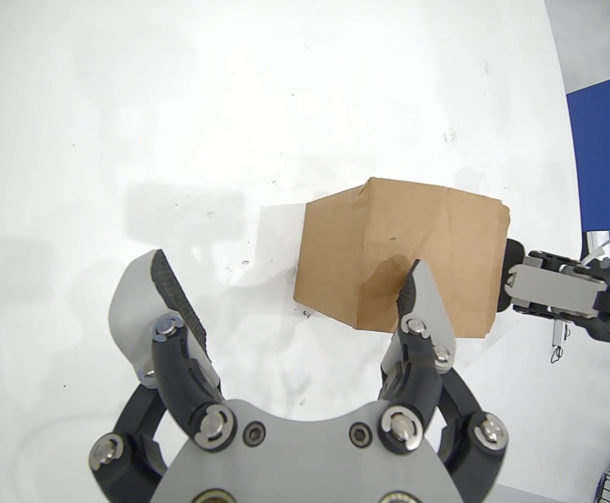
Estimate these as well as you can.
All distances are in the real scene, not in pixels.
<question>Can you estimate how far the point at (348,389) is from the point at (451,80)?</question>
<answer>About 35.5 centimetres.</answer>
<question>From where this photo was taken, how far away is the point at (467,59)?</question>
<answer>About 30.1 centimetres.</answer>
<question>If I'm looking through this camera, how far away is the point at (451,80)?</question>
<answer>About 28.7 centimetres.</answer>
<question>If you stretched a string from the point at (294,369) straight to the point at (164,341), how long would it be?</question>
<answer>About 14.6 centimetres.</answer>
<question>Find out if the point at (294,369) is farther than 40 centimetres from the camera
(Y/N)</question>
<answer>N.</answer>
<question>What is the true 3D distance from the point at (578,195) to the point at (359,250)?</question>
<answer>About 64.7 centimetres.</answer>
